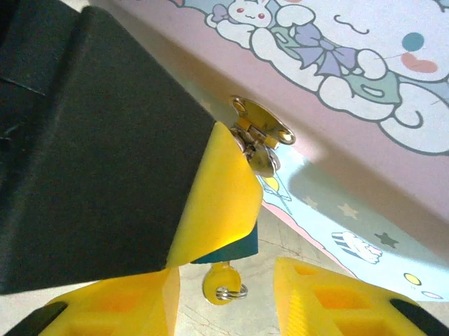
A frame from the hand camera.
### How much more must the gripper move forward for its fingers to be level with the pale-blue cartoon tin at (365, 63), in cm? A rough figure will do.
2

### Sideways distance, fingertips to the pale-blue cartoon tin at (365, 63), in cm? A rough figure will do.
right: 4

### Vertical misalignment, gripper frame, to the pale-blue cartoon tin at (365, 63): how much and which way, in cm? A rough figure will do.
up: 6

